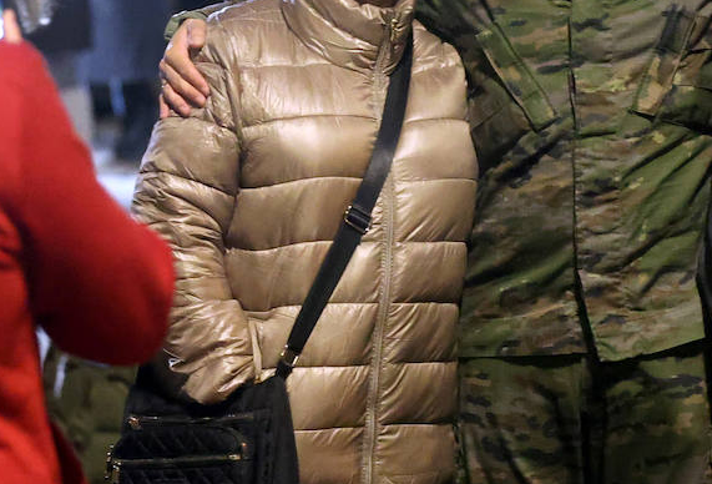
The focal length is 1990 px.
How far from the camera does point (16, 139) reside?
2242 millimetres

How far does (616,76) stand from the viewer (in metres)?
3.82

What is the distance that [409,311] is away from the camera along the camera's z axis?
3.75 m

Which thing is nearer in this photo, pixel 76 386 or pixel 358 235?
pixel 358 235

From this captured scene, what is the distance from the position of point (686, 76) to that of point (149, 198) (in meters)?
1.07

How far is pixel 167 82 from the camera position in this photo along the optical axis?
12.5 feet

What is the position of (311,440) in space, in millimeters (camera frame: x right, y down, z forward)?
(-84, 369, 3712)

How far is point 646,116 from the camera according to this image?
150 inches

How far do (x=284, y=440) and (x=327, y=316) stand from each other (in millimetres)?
245

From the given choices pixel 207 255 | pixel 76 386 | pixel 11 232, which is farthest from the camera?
pixel 76 386

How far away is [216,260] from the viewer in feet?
12.1

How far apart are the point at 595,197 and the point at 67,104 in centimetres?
497

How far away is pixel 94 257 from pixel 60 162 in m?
0.12

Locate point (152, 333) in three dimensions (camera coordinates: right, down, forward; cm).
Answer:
(-25, 11, 246)

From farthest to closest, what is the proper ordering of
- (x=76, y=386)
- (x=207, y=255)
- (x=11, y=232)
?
(x=76, y=386)
(x=207, y=255)
(x=11, y=232)

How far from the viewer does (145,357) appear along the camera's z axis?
8.36ft

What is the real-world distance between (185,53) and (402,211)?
0.52 metres

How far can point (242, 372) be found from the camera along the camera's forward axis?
3.63 m

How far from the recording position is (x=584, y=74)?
383 centimetres

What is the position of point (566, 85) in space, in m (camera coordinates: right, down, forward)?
(0.41, -0.30, 3.85)

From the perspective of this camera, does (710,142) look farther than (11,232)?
Yes

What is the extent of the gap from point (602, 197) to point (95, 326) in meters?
1.63
